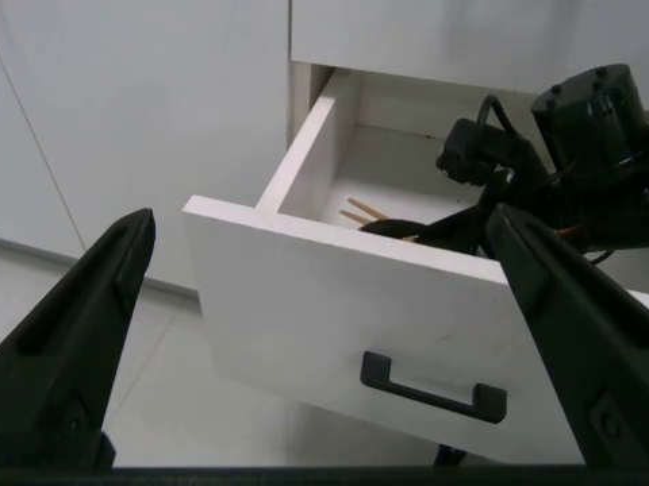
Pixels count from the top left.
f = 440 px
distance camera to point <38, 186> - 66.7 centimetres
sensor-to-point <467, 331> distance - 29.8 centimetres
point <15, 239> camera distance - 77.4 centimetres
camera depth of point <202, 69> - 47.9 centimetres
